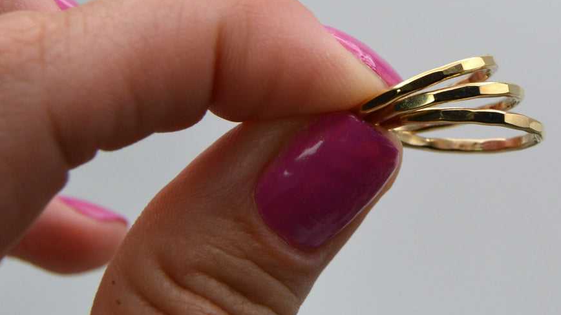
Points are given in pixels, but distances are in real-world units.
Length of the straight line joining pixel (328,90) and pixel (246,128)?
1.1 cm
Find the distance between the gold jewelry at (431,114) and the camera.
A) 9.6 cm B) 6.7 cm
A
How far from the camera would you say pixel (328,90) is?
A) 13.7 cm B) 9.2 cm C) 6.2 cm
B
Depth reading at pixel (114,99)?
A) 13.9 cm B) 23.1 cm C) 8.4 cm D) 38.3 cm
C
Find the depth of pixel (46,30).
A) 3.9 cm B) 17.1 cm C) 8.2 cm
C
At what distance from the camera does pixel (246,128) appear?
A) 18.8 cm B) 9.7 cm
B
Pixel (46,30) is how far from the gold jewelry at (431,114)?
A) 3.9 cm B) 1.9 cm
A
